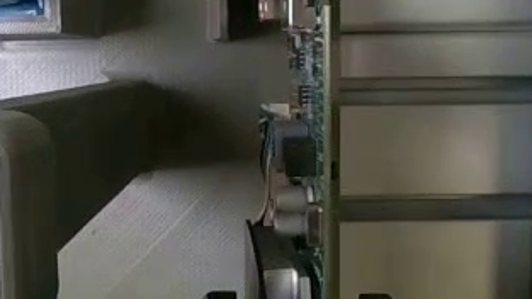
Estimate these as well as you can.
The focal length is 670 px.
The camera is 22.0cm above the table.
